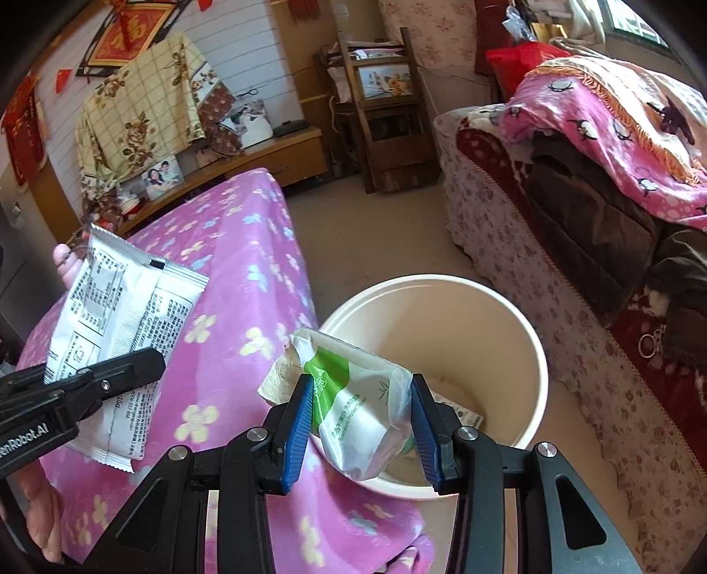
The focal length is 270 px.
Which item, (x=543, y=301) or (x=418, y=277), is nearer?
(x=418, y=277)

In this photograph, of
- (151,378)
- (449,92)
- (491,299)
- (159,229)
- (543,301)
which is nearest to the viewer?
(151,378)

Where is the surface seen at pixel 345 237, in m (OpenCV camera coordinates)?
(-0.047, -0.323, 1.123)

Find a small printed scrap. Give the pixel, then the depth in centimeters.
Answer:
(469, 415), 40.2 centimeters

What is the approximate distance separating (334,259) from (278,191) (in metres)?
0.397

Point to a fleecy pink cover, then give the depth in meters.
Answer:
(248, 274), 0.295 meters

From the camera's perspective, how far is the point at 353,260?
100.7cm

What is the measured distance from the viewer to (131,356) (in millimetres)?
102

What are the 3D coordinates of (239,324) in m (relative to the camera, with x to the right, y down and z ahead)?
(-0.110, 0.010, 0.240)

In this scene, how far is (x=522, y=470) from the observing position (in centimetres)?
6.0

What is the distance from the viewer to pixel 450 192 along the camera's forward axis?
30.26 inches

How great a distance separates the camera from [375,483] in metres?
0.203

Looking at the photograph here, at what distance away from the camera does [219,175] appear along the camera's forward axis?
122.1cm

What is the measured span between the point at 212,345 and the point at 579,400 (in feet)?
2.451

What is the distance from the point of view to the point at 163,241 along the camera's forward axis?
47.5 cm

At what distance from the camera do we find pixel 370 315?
0.366 meters

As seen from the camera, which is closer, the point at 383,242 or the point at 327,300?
the point at 327,300

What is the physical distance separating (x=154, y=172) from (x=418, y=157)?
1.517 meters

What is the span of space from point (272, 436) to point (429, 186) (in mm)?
1486
